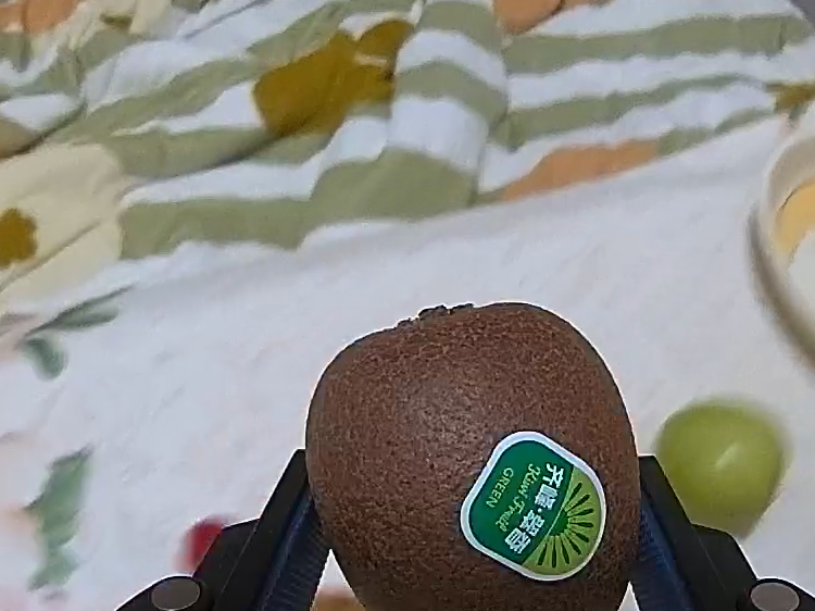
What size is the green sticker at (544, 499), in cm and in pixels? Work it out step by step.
Actual size ≈ 1.7 cm
Endpoints: (507, 566), (571, 452)
Size in the image = √((571 − 507)² + (566 − 452)²) = 131 px
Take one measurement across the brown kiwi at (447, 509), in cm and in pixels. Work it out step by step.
Actual size ≈ 4.7 cm
Endpoints: (336, 554), (633, 435)
Size in the image = √((633 − 336)² + (554 − 435)²) = 320 px
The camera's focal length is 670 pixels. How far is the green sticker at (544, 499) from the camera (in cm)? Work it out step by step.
Depth = focal length × actual size ÷ size in the image = 670 × 1.7 ÷ 131 = 8.7 cm
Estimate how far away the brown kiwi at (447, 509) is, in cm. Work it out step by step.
Depth = focal length × actual size ÷ size in the image = 670 × 4.7 ÷ 320 = 9.8 cm
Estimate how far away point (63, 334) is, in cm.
31.1
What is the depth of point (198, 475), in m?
0.270
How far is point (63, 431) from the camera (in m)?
0.277
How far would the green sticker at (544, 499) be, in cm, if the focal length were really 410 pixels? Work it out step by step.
Depth = focal length × actual size ÷ size in the image = 410 × 1.7 ÷ 131 = 5.3 cm
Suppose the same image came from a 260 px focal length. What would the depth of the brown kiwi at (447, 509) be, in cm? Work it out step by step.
Depth = focal length × actual size ÷ size in the image = 260 × 4.7 ÷ 320 = 3.8 cm
